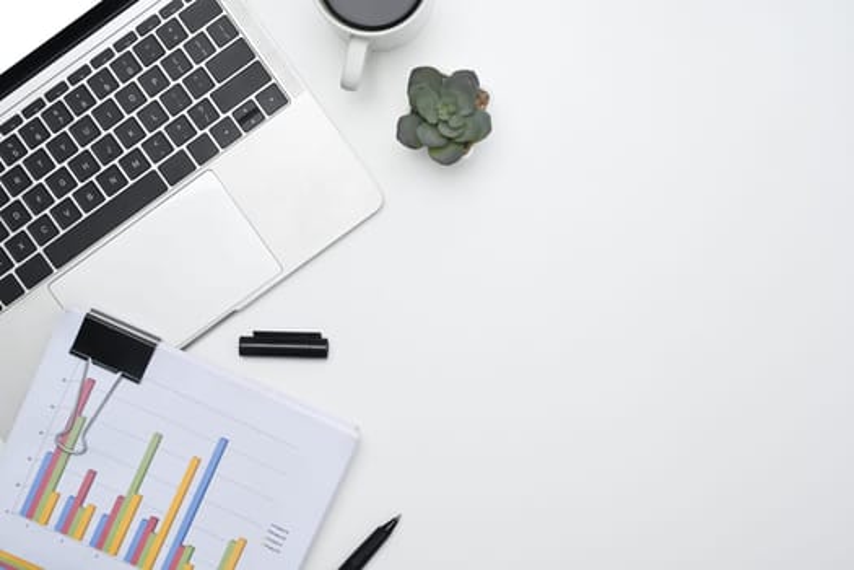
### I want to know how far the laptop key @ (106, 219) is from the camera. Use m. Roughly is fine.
The depth is 0.95 metres.

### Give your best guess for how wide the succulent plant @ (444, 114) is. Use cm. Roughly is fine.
It measures about 6 centimetres.

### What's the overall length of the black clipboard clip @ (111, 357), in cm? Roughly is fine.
That's around 9 centimetres.

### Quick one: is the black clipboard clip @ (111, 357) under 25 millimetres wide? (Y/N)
N

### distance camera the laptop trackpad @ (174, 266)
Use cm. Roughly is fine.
96 centimetres.

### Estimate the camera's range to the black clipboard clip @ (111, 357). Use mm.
Close to 964 millimetres.

